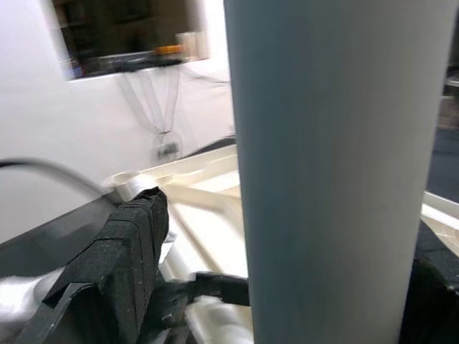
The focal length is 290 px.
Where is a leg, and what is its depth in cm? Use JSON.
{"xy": [337, 165], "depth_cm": 4.6}
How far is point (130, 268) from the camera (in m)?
0.069
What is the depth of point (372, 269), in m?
0.054
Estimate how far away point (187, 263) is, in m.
0.302
